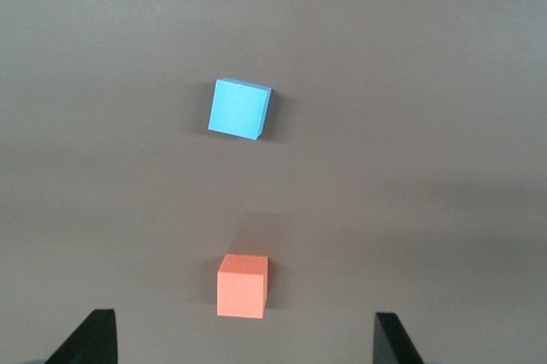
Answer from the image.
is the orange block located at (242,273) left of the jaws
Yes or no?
Yes
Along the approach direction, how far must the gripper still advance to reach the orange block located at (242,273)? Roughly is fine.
0.39 metres
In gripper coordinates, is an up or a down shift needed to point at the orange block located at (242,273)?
Down
